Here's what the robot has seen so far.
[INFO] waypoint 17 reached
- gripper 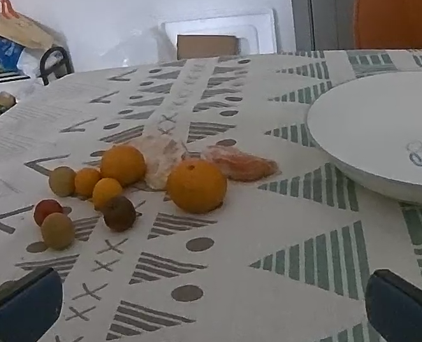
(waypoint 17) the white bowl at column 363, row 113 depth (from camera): 42 centimetres
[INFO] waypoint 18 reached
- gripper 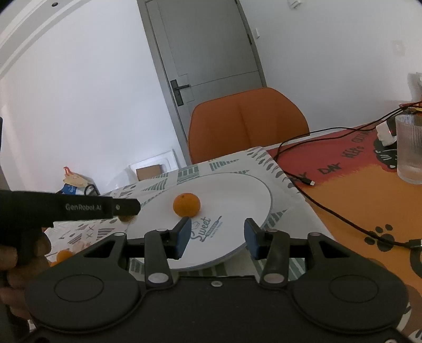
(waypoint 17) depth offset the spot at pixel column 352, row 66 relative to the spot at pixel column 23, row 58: -132 centimetres
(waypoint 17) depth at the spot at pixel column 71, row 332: 27 centimetres
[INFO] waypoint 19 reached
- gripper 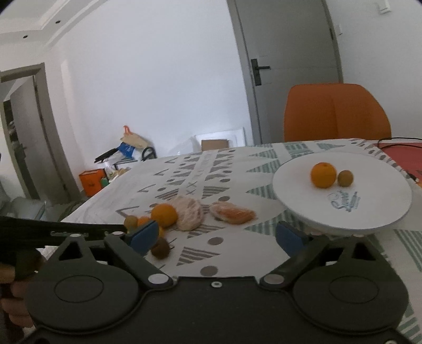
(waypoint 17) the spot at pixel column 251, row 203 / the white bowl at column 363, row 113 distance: 15 centimetres
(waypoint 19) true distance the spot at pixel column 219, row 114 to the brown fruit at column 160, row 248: 164 centimetres
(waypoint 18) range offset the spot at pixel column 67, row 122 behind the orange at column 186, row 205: 125 centimetres
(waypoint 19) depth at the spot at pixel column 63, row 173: 219 centimetres
